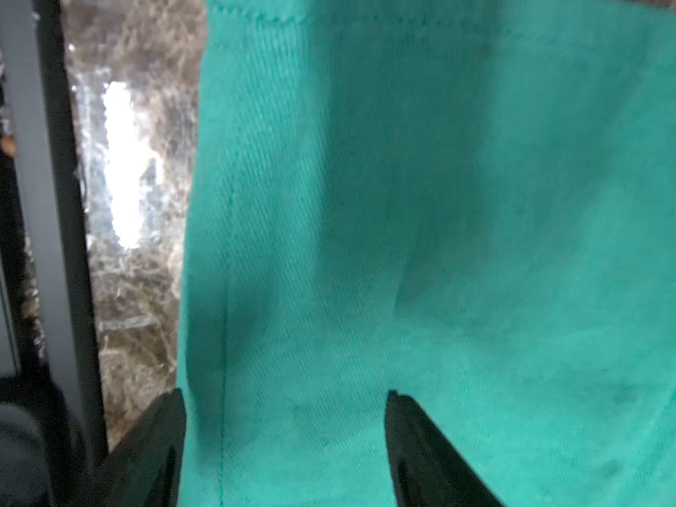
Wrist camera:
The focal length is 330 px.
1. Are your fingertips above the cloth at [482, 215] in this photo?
No
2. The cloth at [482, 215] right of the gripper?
Yes
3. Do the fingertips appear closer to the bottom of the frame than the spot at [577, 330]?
Yes
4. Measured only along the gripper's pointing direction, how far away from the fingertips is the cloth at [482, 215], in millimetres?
Approximately 37 millimetres
